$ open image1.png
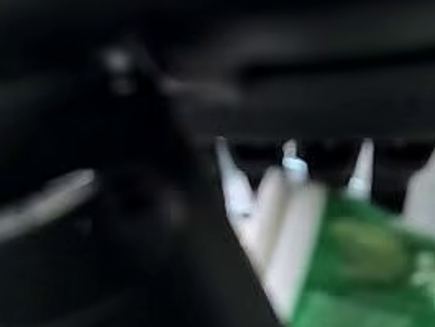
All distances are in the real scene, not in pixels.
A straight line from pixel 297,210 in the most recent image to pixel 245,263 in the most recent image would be 7 centimeters long.
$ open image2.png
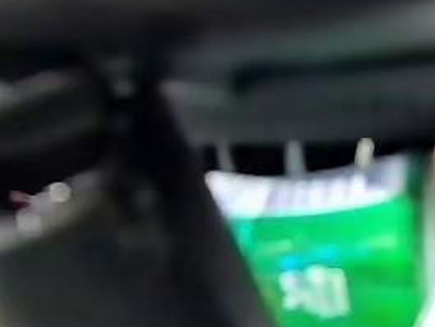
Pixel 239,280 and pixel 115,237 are 2 centimeters apart.
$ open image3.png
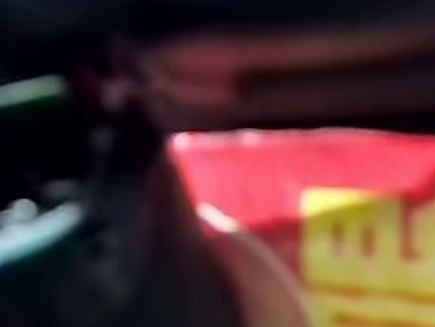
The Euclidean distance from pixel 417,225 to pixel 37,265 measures 5 centimeters.
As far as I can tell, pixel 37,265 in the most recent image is 5 centimeters from the camera.
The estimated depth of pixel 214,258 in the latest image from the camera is 8 centimeters.
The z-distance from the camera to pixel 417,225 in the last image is 7 centimeters.
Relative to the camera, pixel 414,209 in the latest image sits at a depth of 7 centimeters.
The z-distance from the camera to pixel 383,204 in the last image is 8 centimeters.
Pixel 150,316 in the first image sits 6 centimeters from the camera.
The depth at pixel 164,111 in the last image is 7 centimeters.
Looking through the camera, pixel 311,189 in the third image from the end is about 14 centimeters away.
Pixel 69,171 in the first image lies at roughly 7 centimeters from the camera.
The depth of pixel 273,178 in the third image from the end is 14 centimeters.
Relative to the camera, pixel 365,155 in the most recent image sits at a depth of 8 centimeters.
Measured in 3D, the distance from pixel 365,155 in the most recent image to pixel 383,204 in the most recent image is 1 centimeter.
